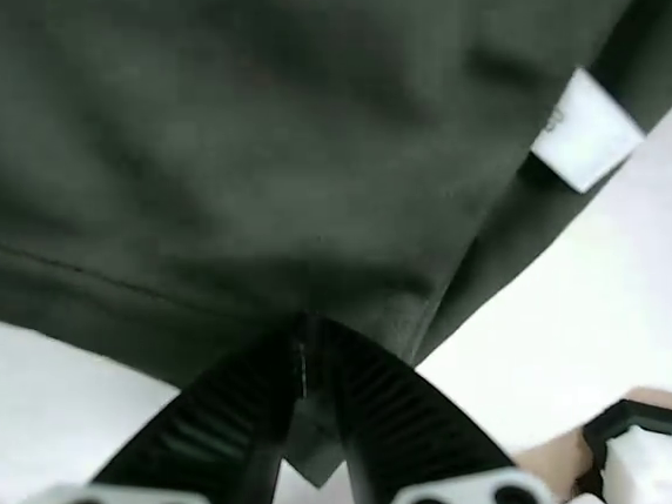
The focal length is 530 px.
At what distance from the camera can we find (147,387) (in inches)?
5.45

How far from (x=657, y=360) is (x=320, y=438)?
0.313ft

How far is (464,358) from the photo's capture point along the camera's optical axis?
14.1 centimetres

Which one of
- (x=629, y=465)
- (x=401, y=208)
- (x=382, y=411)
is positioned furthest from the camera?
(x=629, y=465)

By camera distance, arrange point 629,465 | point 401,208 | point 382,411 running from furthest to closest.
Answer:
1. point 629,465
2. point 401,208
3. point 382,411

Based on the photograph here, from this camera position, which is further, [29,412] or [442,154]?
[29,412]

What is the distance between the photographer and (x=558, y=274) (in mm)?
131

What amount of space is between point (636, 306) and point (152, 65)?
12.9cm

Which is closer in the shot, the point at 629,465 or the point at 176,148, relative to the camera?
the point at 176,148

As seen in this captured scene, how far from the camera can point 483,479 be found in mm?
77

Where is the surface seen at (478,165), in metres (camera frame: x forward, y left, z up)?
(0.116, -0.031, 0.019)

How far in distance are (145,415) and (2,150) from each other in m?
0.07

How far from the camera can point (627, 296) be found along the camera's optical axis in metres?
0.14

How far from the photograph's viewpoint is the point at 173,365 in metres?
0.13

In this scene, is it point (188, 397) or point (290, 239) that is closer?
point (188, 397)

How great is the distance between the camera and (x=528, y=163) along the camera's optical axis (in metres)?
0.12

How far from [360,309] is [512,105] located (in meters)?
0.06

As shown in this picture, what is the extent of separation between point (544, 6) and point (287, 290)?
0.265 feet

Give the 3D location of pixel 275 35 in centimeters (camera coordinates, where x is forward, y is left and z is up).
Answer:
(10.4, 1.2, 4.2)

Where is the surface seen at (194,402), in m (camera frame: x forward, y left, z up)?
(0.098, 0.026, -0.027)

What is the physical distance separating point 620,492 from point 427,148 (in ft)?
0.40

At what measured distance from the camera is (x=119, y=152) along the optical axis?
4.48 inches

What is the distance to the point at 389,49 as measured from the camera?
104mm
